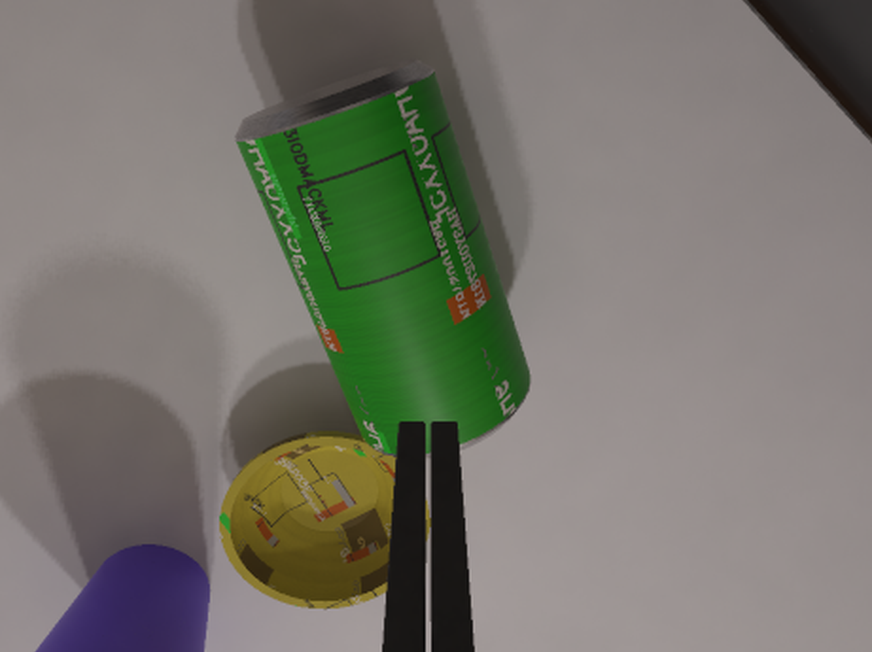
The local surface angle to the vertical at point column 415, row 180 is 59°.
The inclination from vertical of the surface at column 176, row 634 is 8°.
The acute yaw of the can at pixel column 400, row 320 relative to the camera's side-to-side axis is 72°.
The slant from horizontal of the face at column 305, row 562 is 47°.
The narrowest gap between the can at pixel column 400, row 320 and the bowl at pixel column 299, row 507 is 1 centimeter.
